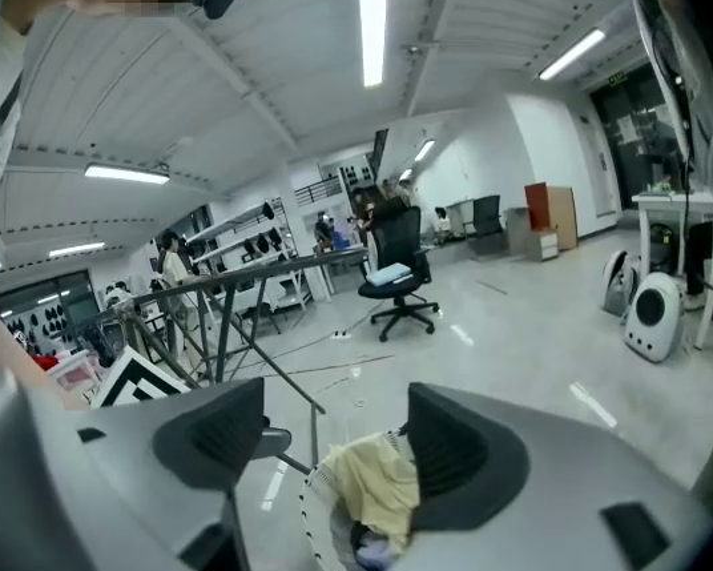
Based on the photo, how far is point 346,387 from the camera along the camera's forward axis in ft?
3.88

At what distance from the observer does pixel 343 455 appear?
0.38 meters

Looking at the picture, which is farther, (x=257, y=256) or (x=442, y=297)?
(x=257, y=256)

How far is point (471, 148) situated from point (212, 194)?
535.4 centimetres

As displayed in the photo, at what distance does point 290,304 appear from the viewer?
3123mm

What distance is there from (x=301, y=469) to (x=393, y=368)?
85.4cm

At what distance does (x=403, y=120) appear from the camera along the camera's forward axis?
292.5 centimetres

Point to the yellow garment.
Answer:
(378, 482)

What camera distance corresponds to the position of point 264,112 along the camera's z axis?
1.81m

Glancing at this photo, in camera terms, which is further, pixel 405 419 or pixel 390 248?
pixel 390 248

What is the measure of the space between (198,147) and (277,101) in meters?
1.34

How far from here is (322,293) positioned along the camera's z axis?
3.63 m

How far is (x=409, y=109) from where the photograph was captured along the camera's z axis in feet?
8.73

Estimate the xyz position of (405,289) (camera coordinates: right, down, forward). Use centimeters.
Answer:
(35.0, 2.9, 143.2)

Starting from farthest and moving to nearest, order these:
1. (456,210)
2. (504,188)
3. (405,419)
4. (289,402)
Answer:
(456,210)
(504,188)
(289,402)
(405,419)

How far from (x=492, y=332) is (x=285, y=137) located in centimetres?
356.5

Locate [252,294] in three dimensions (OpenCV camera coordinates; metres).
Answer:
(-1.257, 0.114, 2.212)

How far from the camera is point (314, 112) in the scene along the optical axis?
2416mm
